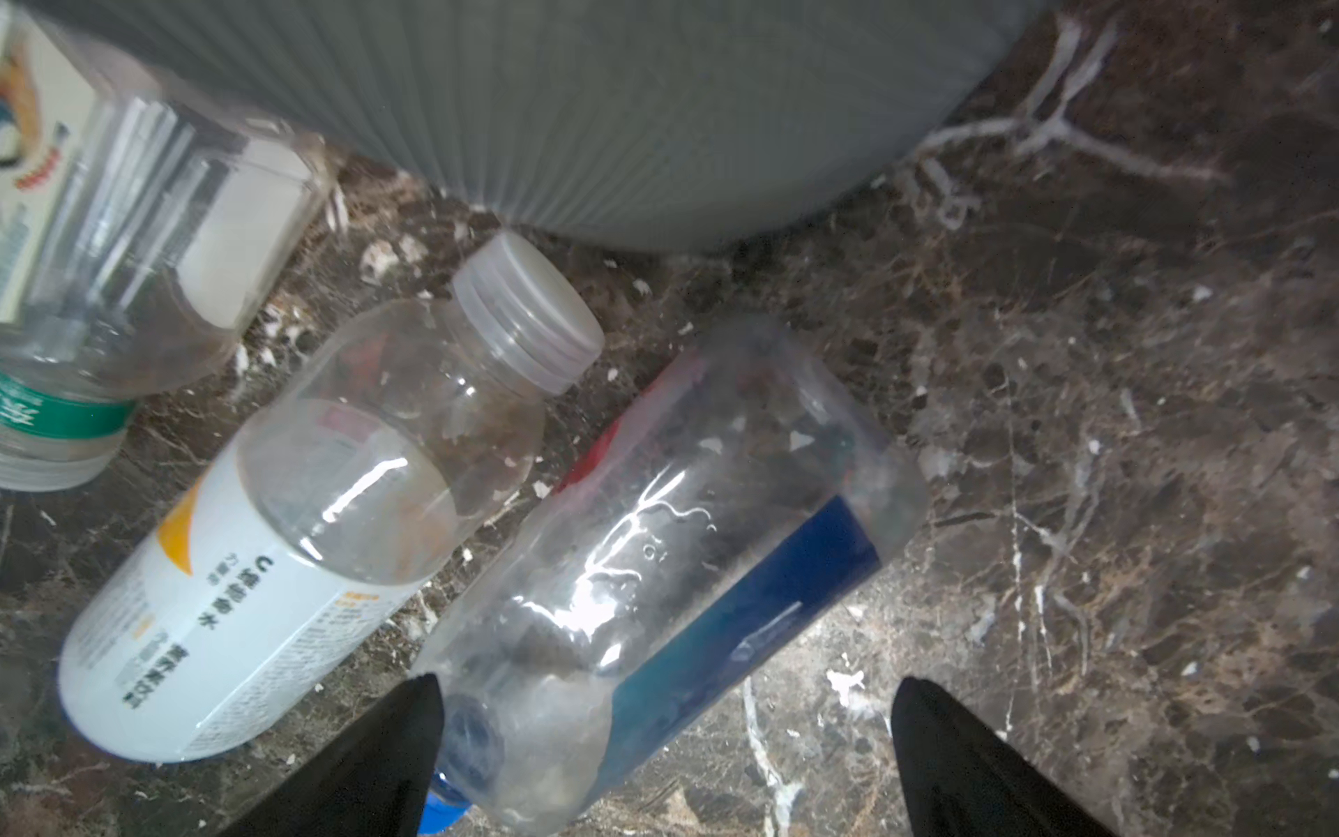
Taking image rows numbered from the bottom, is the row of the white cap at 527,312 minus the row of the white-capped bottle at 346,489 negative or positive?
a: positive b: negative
a
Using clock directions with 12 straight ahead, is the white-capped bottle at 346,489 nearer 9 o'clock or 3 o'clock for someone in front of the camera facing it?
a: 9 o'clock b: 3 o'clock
b
